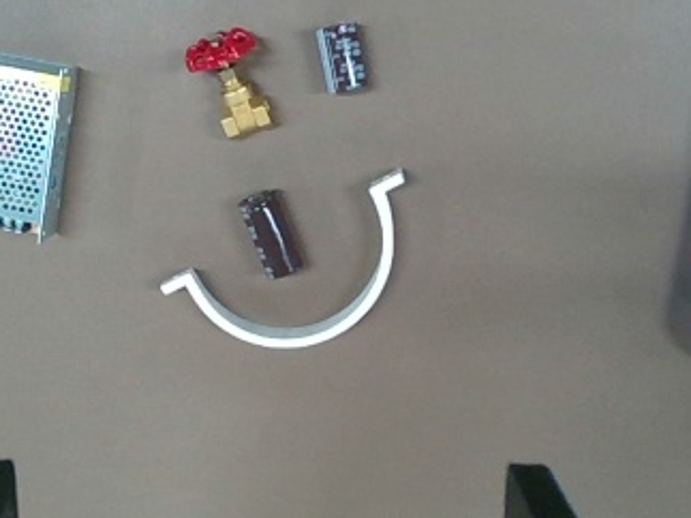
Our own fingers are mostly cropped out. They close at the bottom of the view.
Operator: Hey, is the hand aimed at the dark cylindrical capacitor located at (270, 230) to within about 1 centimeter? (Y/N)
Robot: N
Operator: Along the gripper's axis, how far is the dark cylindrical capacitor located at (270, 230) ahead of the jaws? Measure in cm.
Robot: About 44.7 centimeters, forward only.
